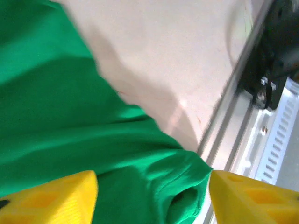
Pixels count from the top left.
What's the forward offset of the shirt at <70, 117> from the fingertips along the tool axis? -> The shirt at <70, 117> is 8.4 centimetres ahead.
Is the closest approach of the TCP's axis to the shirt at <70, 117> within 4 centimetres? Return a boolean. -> False
